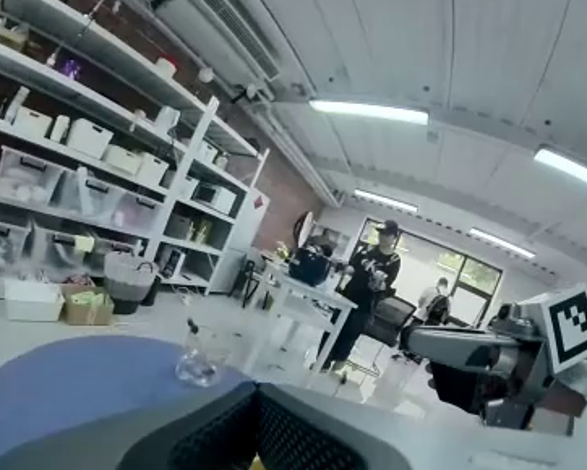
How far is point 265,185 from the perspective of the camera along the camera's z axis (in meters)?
4.079

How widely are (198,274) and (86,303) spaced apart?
1.734 meters

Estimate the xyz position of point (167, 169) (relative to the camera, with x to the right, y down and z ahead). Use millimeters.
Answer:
(-1170, -655, 2128)

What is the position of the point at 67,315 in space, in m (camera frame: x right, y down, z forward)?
(-1.374, 0.460, 1.065)

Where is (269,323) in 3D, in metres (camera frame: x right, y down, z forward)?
(-0.145, 0.574, 1.517)

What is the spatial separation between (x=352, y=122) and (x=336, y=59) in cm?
109.9

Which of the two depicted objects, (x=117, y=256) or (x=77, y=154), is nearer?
(x=77, y=154)

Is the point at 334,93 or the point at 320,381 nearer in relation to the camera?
the point at 320,381

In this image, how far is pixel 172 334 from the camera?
1584 mm

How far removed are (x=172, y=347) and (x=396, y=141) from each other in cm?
358.1

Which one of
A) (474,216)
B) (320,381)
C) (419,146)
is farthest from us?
(474,216)

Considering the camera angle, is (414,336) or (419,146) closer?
(414,336)

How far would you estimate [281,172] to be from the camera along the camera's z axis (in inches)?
171.53

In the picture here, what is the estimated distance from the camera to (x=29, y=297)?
34.67 inches

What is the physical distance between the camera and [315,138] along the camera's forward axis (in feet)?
13.400

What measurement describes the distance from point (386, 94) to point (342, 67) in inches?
20.97

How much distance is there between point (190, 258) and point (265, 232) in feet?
5.731

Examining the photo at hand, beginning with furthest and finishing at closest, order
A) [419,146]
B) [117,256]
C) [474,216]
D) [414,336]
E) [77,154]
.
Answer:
[474,216] → [419,146] → [117,256] → [77,154] → [414,336]

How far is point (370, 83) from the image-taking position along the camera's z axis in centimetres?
237.5

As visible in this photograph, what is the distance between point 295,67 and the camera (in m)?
2.519

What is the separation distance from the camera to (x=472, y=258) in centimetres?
472.4

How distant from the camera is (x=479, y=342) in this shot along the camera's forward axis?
0.183 metres

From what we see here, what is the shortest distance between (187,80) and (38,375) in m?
2.946
